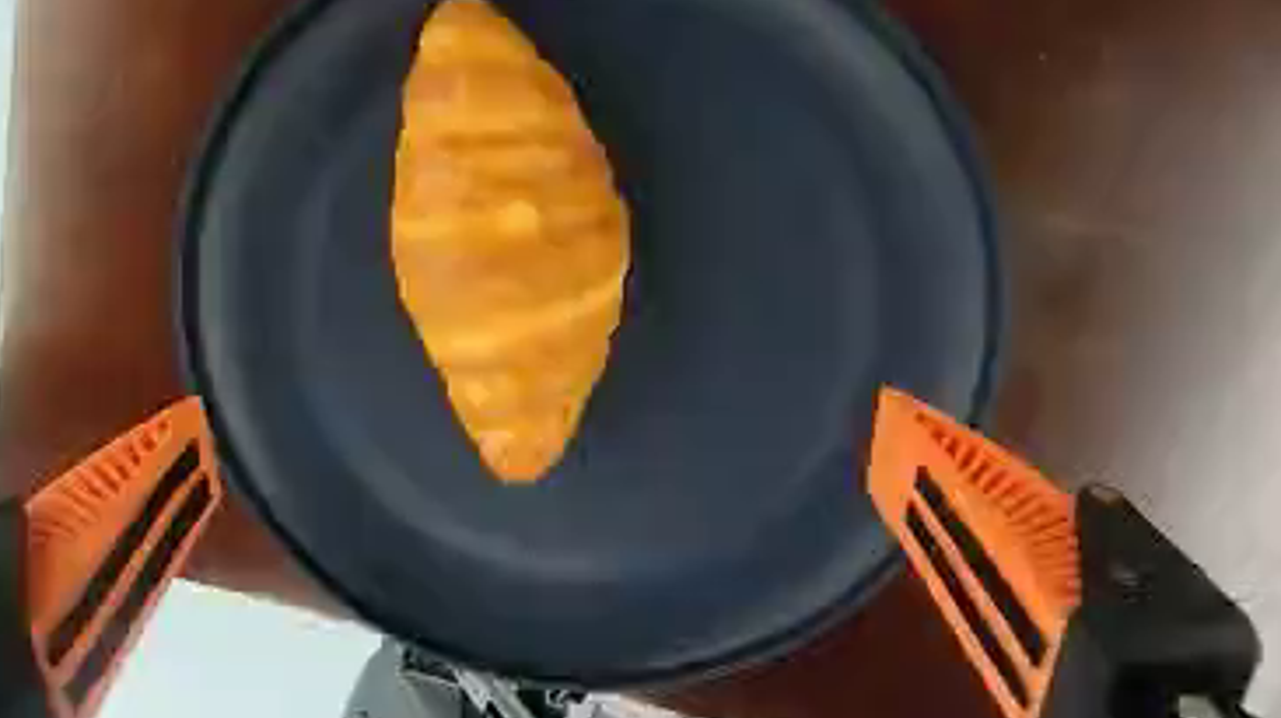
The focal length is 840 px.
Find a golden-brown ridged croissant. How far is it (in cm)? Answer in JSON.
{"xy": [512, 229], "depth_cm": 22.0}
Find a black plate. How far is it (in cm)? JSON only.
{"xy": [799, 176], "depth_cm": 25.3}
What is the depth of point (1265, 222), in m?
0.248
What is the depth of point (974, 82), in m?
0.247
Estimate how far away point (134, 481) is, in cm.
14.7
